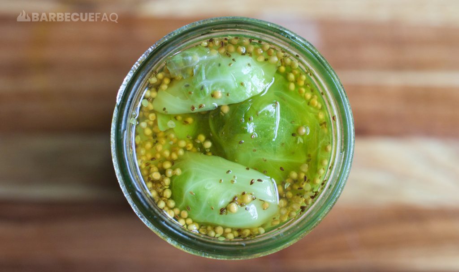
the glass jar at (x=133, y=104) span across ... 8.0 centimeters.
measured distance the halved brussels sprout at (x=211, y=80) to the glass jar at (x=133, y=104) ... 2.8 centimeters.
estimated width of the jar rim at (x=186, y=238) ... 7.9 centimeters.
the halved brussels sprout at (x=211, y=80) real-world length ... 3.9 centimeters.
distance from camera to the jar rim at (x=186, y=238) ... 16.8 centimeters.
the glass jar at (x=133, y=104) z distance from camera ... 17.2 centimeters.
